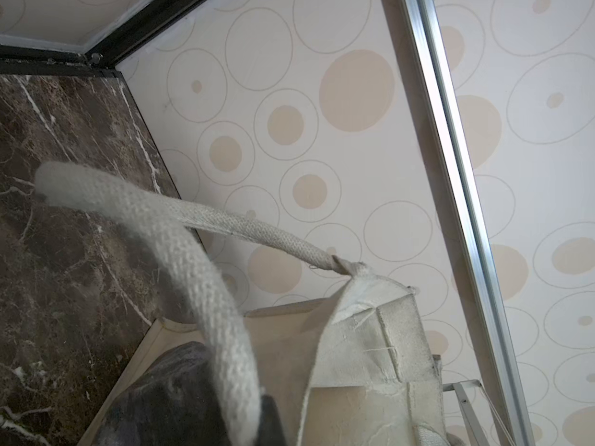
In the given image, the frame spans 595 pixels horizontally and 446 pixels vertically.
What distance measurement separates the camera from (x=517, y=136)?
51.7 cm

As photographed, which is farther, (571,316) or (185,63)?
(571,316)

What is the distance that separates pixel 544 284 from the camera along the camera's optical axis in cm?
58.9

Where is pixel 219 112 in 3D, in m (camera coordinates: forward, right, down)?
(0.527, -0.133, -0.172)

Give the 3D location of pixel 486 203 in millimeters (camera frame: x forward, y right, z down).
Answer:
(553, 278, -26)

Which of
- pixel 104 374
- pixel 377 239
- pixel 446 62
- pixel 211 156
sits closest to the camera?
pixel 104 374

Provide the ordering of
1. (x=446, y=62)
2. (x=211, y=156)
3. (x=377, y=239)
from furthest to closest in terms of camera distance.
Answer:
(x=377, y=239) → (x=211, y=156) → (x=446, y=62)

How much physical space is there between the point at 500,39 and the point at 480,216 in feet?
0.713

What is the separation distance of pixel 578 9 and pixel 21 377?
0.698 m

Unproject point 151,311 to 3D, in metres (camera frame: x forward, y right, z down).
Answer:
(0.384, -0.188, 0.107)

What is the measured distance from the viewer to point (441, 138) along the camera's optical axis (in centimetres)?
49.2

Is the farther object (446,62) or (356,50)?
(356,50)

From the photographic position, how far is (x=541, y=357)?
2.083 feet

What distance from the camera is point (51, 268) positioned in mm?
268

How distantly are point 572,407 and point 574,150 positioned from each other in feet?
1.448

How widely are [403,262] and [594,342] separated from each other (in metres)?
0.317

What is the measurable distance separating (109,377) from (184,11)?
0.474 metres

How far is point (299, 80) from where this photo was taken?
507 millimetres

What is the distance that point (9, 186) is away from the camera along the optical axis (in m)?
0.251

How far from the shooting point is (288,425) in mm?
98

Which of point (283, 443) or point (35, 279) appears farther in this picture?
point (35, 279)

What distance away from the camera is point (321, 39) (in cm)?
48.8

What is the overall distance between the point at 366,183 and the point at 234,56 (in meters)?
0.282
